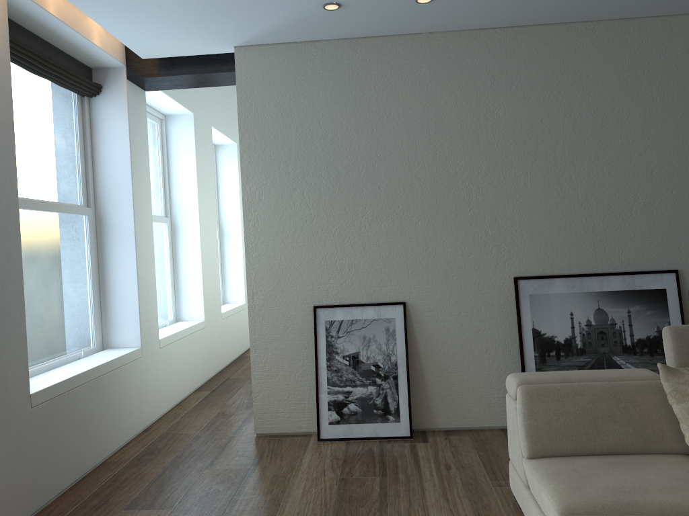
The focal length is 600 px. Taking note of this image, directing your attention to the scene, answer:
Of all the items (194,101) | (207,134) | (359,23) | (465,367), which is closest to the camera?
(359,23)

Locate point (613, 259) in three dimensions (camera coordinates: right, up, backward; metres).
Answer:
(1.99, -0.01, -4.41)

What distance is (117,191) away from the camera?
4.93m

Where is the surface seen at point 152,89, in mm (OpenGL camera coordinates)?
(-1686, 1485, -5237)

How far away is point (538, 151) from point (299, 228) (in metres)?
1.88

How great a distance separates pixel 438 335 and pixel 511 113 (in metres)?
1.75

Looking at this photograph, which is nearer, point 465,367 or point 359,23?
point 359,23

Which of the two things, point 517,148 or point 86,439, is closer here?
point 86,439

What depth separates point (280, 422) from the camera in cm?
460

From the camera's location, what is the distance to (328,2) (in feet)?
12.5

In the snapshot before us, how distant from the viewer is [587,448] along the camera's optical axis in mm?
2789

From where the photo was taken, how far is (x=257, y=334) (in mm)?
4594

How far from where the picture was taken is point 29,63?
13.1ft

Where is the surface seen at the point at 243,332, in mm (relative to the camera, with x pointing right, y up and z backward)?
(-1439, -1066, -8477)

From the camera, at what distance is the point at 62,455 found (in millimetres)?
3685

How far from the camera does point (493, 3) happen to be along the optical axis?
3.97 m

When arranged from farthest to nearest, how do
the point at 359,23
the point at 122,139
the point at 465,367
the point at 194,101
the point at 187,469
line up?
the point at 194,101
the point at 122,139
the point at 465,367
the point at 359,23
the point at 187,469

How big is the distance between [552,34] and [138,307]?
3.88 meters

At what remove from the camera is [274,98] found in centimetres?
454

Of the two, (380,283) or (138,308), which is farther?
(138,308)

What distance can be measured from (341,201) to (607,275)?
80.4 inches

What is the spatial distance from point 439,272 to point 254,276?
1411 millimetres

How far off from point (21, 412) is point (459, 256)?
3.03 meters
